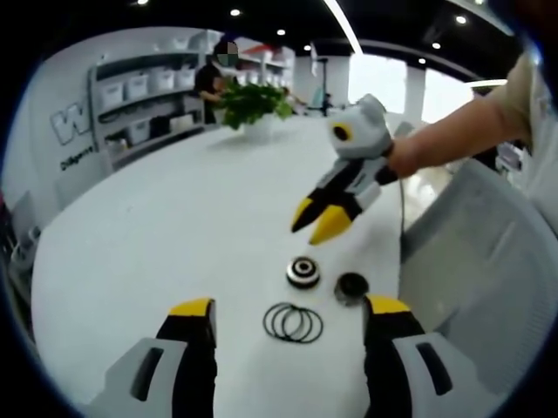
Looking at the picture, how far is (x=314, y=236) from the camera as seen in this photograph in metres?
0.196

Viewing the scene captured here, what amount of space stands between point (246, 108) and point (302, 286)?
0.751m

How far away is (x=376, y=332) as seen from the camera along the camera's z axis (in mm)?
68

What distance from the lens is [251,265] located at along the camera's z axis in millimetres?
247

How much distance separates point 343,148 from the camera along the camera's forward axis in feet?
0.748

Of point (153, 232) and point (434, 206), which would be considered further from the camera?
point (153, 232)

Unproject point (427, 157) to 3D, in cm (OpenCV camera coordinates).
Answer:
(22.0, -8.8, 21.5)

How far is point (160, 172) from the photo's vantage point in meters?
0.556

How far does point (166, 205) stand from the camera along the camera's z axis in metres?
0.375

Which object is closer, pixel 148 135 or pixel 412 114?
pixel 148 135

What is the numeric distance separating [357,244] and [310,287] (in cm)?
11.2

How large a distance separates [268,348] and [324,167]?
48.5 cm

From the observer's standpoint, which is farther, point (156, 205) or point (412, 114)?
point (412, 114)

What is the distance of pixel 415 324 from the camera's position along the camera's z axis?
6.2 centimetres

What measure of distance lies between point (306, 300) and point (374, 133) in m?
0.214

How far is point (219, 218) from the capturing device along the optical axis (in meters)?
0.335

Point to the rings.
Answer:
[294, 323]

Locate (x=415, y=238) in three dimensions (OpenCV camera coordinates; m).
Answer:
(0.229, 0.043, 0.265)
